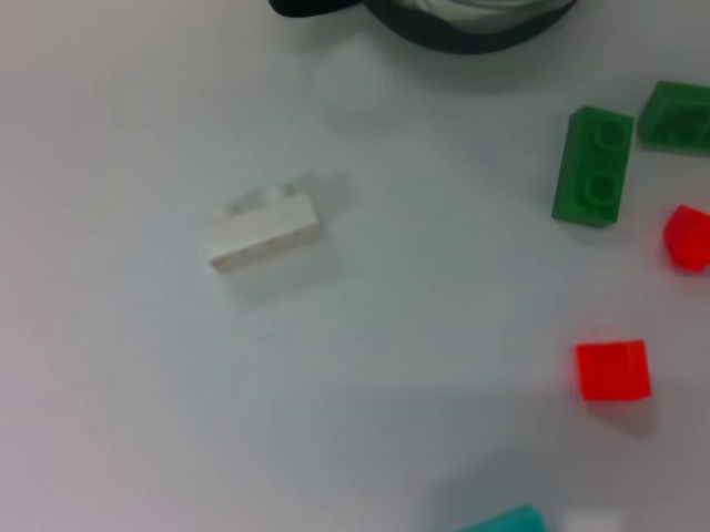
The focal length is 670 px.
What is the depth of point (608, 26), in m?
0.208
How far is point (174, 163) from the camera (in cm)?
19.3
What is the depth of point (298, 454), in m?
0.188
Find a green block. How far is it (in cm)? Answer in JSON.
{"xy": [595, 165], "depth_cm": 19.7}
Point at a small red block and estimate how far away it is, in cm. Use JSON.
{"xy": [614, 370], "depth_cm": 18.7}
